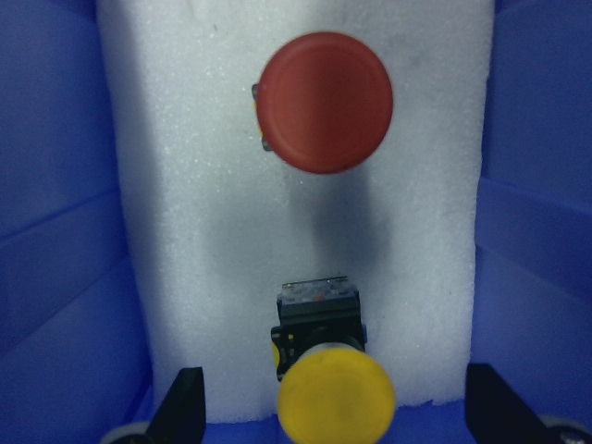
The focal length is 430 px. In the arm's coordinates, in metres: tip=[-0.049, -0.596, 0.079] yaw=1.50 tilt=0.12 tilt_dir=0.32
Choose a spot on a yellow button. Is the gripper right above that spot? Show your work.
Yellow button: pixel (337, 398)
Where the gripper would land: (331, 377)
Gap right in the picture ≈ -0.001 m
Gap up in the picture ≈ 0.007 m (measured in the arm's xy plane; from this camera angle, the point appears below the landing spot)
Picture right, in the arm's axes = (cos(yaw), sin(yaw)) = (cos(1.50), sin(1.50)) = (0.071, 0.997)
Picture up, in the arm's axes = (-sin(yaw), cos(yaw)) = (-0.997, 0.071)
Move = gap right * picture right + gap up * picture up = -0.001 * (0.071, 0.997) + 0.007 * (-0.997, 0.071) = (-0.007, -0.001) m
Goal = tip + move = (-0.049, -0.596) + (-0.007, -0.001) = (-0.056, -0.597) m
Length of the move = sqrt((-0.007)^2 + (-0.001)^2) = 0.007 m
Lined up (within 0.02 m)? 0.007 < 0.02, so yes
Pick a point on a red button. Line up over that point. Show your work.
Red button: pixel (323, 102)
Where the gripper would land: (331, 377)
Gap right in the picture ≈ -0.006 m
Gap up in the picture ≈ 0.098 m
Picture right, in the arm's axes = (cos(yaw), sin(yaw)) = (cos(1.50), sin(1.50)) = (0.071, 0.997)
Picture up, in the arm's axes = (-sin(yaw), cos(yaw)) = (-0.997, 0.071)
Move = gap right * picture right + gap up * picture up = -0.006 * (0.071, 0.997) + 0.098 * (-0.997, 0.071) = (-0.098, 0.001) m
Goal = tip + move = (-0.049, -0.596) + (-0.098, 0.001) = (-0.147, -0.595) m
Length of the move = sqrt((-0.098)^2 + 0.001^2) = 0.098 m
Already lined up (within 0.02 m)? 0.098 >= 0.02, so no
